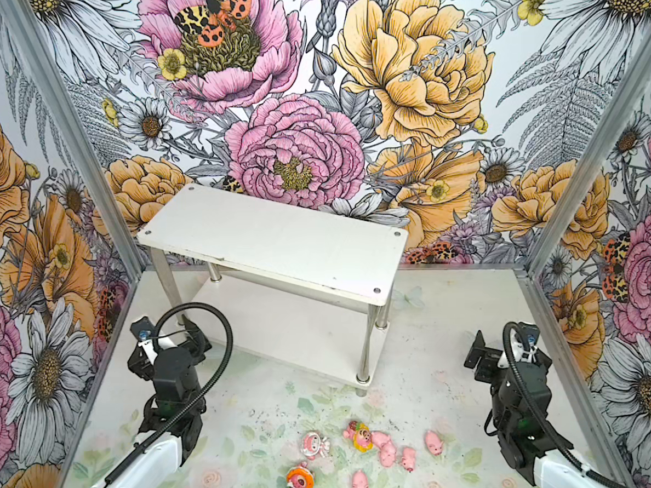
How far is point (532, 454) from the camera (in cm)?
60.3
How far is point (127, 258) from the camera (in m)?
1.197
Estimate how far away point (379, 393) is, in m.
0.975
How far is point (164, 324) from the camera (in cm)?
67.9
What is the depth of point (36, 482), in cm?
82.3
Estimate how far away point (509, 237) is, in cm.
120.5
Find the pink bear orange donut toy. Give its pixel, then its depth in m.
(300, 479), 0.808 m
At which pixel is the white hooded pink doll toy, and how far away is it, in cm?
(313, 445), 85.5 cm
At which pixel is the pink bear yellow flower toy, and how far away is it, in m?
(361, 434), 0.876 m
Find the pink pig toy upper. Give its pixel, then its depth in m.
(383, 440), 0.884 m
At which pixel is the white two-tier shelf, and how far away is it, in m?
(315, 290), 0.727 m
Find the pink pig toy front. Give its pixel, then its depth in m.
(360, 481), 0.826 m
